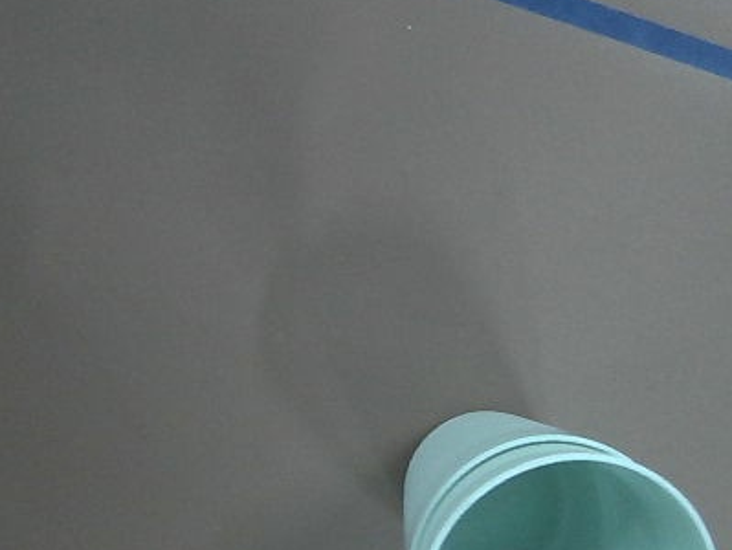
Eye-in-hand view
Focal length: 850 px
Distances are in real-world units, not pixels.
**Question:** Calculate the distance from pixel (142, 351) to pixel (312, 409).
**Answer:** 6.1 cm

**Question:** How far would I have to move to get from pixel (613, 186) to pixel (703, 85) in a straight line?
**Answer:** 4.7 cm

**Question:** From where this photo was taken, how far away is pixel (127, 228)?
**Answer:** 28.4 cm

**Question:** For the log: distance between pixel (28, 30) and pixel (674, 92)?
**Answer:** 21.5 cm

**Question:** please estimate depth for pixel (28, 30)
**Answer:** 27.9 cm

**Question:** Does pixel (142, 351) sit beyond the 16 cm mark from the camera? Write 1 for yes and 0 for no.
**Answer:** 1

